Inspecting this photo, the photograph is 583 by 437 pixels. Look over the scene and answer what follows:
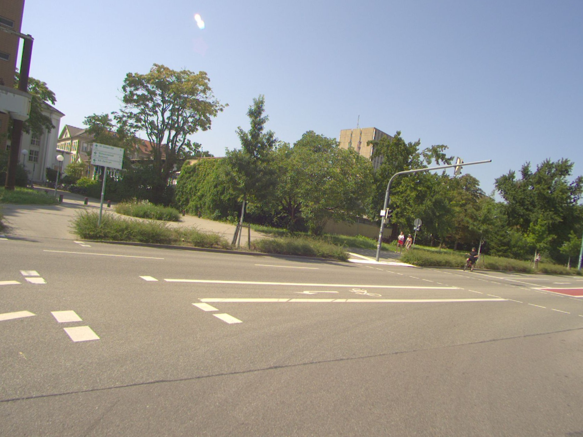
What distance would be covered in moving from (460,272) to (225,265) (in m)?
16.8

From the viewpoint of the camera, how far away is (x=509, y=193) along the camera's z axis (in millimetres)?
65490

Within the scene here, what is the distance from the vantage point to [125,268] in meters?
8.57

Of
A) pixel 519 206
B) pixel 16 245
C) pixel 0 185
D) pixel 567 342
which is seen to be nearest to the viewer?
pixel 567 342

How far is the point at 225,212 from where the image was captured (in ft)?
112

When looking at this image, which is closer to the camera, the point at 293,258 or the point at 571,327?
the point at 571,327

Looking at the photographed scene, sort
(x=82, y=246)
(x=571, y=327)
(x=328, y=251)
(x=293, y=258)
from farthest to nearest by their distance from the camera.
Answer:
(x=328, y=251) > (x=293, y=258) > (x=82, y=246) > (x=571, y=327)

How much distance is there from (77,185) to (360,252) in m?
53.3

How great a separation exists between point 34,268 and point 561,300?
57.2 ft

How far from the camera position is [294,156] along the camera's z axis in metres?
25.2

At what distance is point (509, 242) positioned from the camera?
193 ft

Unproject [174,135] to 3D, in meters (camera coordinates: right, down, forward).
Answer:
(-14.62, -9.99, 45.89)

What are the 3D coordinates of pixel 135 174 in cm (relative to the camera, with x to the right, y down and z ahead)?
(-1851, -495, 4359)

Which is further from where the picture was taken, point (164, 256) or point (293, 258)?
point (293, 258)

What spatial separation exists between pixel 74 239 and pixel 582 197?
7890cm

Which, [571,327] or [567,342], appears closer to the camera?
[567,342]

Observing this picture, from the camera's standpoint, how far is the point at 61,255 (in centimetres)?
914

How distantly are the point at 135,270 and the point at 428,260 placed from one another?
1974 cm

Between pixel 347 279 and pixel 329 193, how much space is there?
13.9 metres

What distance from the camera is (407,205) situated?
35510 mm

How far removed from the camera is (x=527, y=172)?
214ft

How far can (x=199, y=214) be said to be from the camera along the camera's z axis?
114 feet

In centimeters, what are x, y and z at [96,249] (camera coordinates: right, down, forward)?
(-598, 91, 1121)
